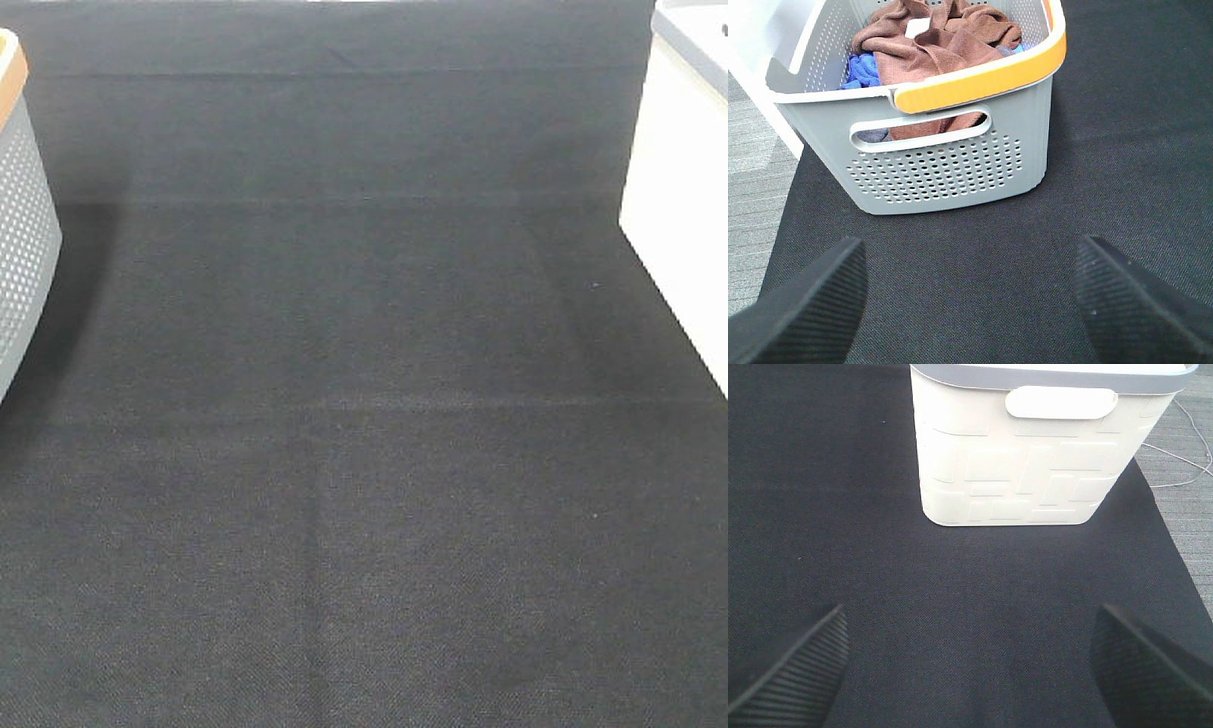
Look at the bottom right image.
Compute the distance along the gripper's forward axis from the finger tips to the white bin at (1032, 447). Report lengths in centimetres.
24.8 cm
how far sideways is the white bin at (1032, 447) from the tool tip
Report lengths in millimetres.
Right 61 mm
